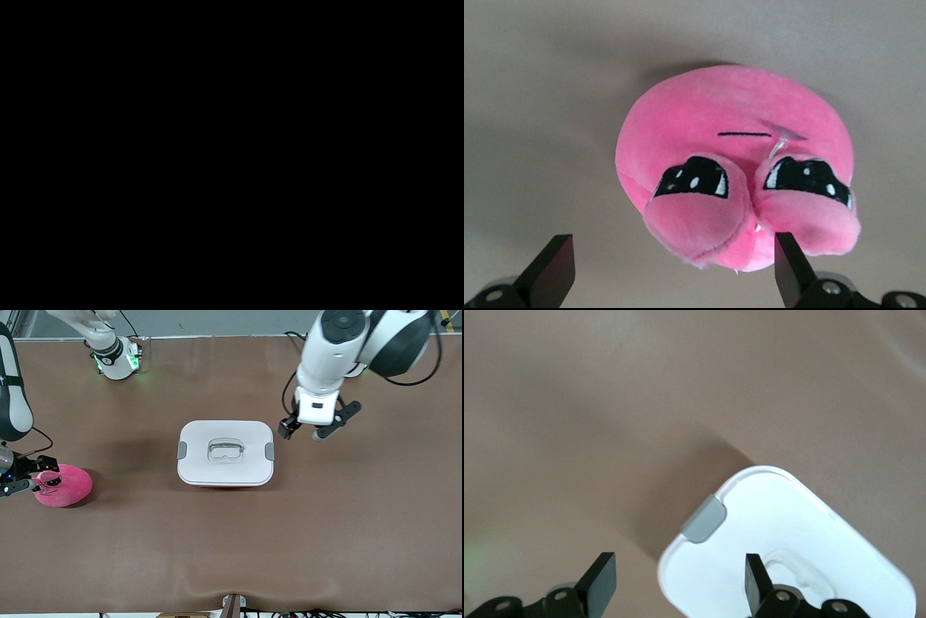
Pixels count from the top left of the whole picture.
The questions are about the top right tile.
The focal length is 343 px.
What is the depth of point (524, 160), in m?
0.348
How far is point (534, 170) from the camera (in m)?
0.350
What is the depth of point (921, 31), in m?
0.293
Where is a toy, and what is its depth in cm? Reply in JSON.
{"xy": [734, 141], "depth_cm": 21.7}
